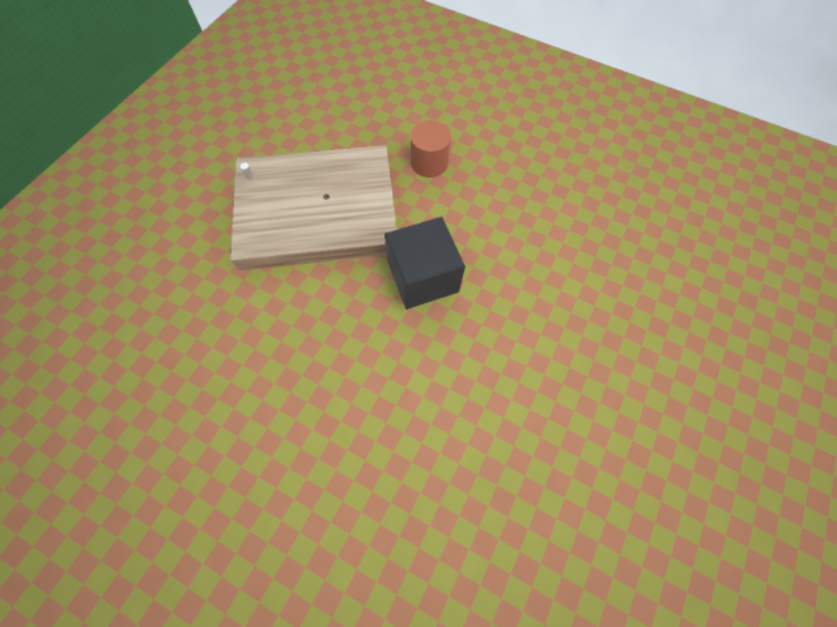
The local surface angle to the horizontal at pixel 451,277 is 89°.
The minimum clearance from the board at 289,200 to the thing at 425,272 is 0.2 inches.
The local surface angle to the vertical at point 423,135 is 90°.
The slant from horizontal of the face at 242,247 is 0°.
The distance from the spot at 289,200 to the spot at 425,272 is 5.7 inches.
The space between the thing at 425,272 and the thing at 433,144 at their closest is 3.0 inches.
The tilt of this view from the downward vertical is 22°.
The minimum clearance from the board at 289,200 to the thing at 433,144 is 0.8 inches.
